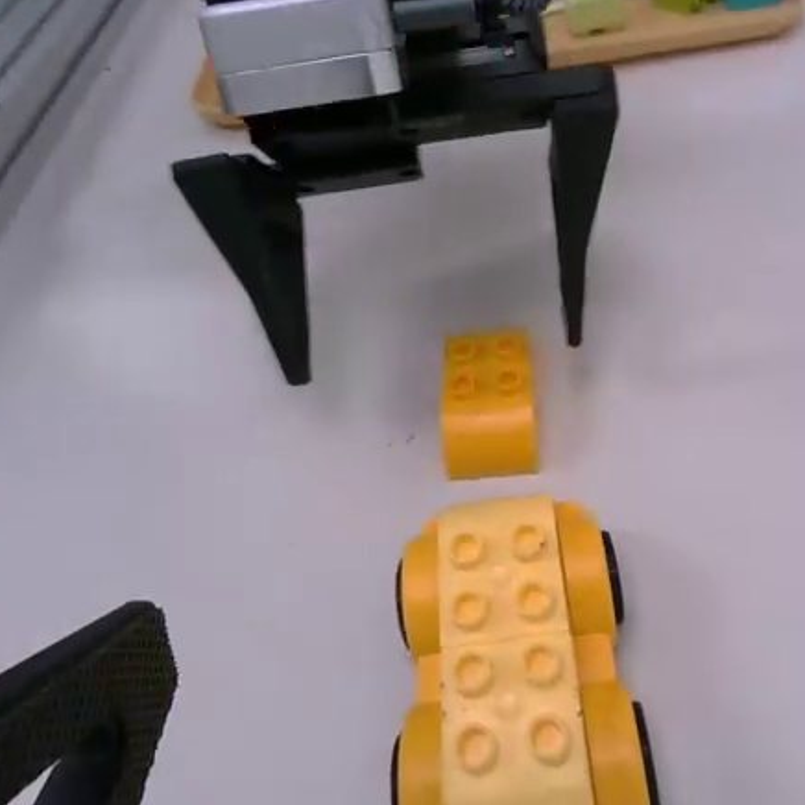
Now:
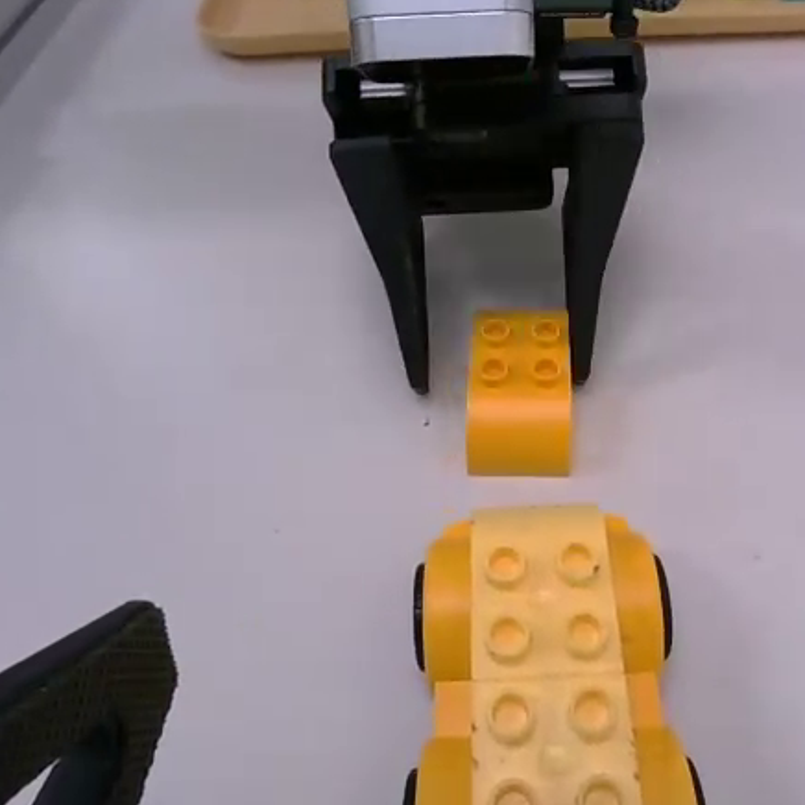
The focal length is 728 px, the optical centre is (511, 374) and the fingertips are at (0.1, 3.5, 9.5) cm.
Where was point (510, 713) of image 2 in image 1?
[471, 670]
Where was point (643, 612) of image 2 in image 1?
[591, 581]
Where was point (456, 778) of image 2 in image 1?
[431, 733]
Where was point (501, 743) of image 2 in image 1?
[464, 695]
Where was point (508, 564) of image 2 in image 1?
[468, 548]
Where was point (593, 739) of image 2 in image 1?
[542, 686]
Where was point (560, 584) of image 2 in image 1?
[512, 560]
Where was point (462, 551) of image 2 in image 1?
[432, 542]
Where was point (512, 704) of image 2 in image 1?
[473, 663]
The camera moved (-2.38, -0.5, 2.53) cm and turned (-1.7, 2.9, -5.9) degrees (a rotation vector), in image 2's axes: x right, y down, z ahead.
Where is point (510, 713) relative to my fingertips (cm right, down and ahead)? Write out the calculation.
Same point in image 1: (471, 670)
Lens distortion: small
Without the rotation = (471, 670) rotated by (1.7, -2.9, 5.9) degrees = (406, 639)
Disparity in x = 406 − 510 = -104 px
Pixels from centre = 406 − 511 = -105 px
Depth = (focal length × move right − pixels from centre × move ahead) ÷ disparity = (728 × (-2.38) − (-105) × 2.53) ÷ (-104) = (-1732.64 − (-265.65)) ÷ (-104) = -1466.99 ÷ (-104) = 14.1 cm
Right of the camera = (x − centre x) × depth ÷ focal length = (510 − 511) × 14.1 ÷ 728 = 0.0 cm
Down from the camera = (y − centre y) × depth ÷ focal length = (713 − 374) × 14.1 ÷ 728 = 6.6 cm
Offset = (right, down, depth) − fingertips = (0.0, 6.6, 14.1) − (0.1, 3.5, 9.5) = (-0.1, 3.1, 4.6) cm
Would closing now pinch that exact spot? no
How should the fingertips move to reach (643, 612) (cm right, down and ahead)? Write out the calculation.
Same point in image 1: (591, 581)
Lens distortion: small
Without the rotation = (591, 581) rotated by (1.7, -2.9, 5.9) degrees = (533, 562)
Disparity in x = 533 − 643 = -110 px
Pixels from centre = 533 − 511 = 22 px
Depth = (focal length × move right − pixels from centre × move ahead) ÷ disparity = (728 × (-2.38) − 22 × 2.53) ÷ (-110) = (-1732.64 − 55.66) ÷ (-110) = -1788.3 ÷ (-110) = 16.3 cm
Right of the camera = (x − centre x) × depth ÷ focal length = (643 − 511) × 16.3 ÷ 728 = 3.0 cm
Down from the camera = (y − centre y) × depth ÷ focal length = (612 − 374) × 16.3 ÷ 728 = 5.3 cm
Offset = (right, down, depth) − fingertips = (3.0, 5.3, 16.3) − (0.1, 3.5, 9.5) = (2.9, 1.8, 6.8) cm
Would closing now pinch that exact spot? no
